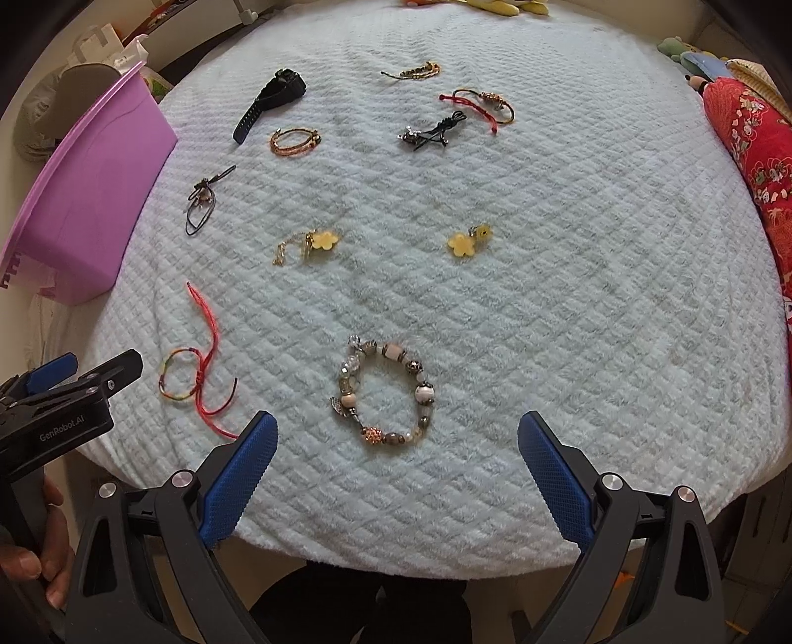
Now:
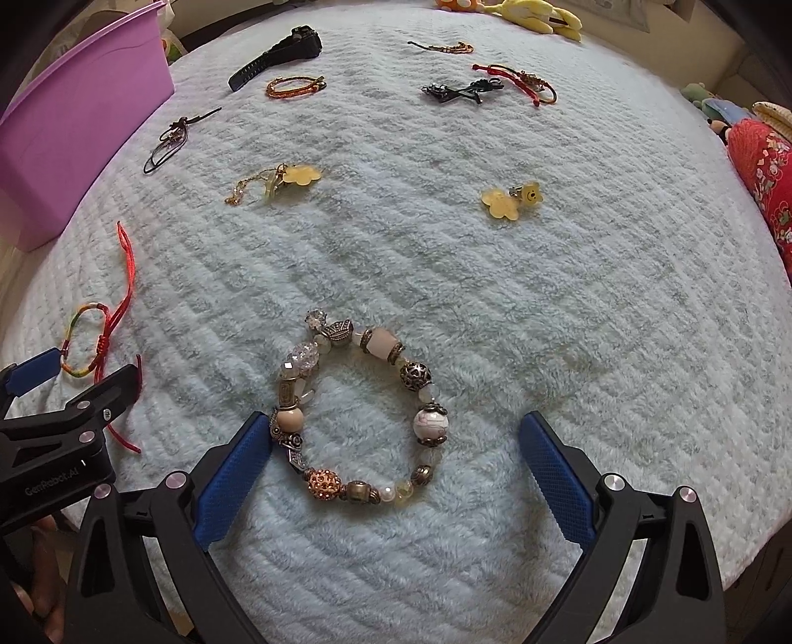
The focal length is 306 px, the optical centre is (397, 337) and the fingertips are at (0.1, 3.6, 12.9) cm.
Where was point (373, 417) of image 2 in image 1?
[394, 393]
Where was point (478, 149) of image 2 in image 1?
[445, 197]
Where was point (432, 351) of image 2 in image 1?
[422, 352]
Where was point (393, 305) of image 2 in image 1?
[397, 328]
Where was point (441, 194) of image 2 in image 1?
[421, 244]
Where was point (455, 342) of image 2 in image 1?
[435, 345]
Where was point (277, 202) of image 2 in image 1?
[311, 261]
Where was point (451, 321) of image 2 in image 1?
[431, 333]
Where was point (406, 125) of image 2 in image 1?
[391, 181]
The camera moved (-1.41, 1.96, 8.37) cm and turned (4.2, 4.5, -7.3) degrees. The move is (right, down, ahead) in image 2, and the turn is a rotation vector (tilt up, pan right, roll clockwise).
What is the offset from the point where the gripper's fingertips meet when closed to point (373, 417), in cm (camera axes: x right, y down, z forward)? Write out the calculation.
Same point in image 1: (394, 393)
Lens distortion: too large to triangulate
Depth by eye ≈ 10.2 cm
Right of the camera = (x − centre x) × depth ÷ focal length = (373 − 397) × 10.2 ÷ 306 = -0.8 cm
Down from the camera = (y − centre y) × depth ÷ focal length = (417 − 337) × 10.2 ÷ 306 = 2.7 cm
From the fingertips = (right, down, depth) − fingertips = (-0.8, 2.7, 10.2) − (0.1, 3.6, 12.9) = (-0.9, -0.9, -2.7) cm
Is that point where the fingertips would close? maybe
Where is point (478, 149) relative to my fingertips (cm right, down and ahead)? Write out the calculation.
Same point in image 1: (445, 197)
Lens distortion: too large to triangulate
Depth by eye ≈ 15.1 cm
Right of the camera ≈ 4.8 cm
Down from the camera ≈ -11.1 cm
From the fingertips = (right, down, depth) − fingertips = (4.8, -11.1, 15.1) − (0.1, 3.6, 12.9) = (4.7, -14.7, 2.2) cm
Is that point where the fingertips would close? no
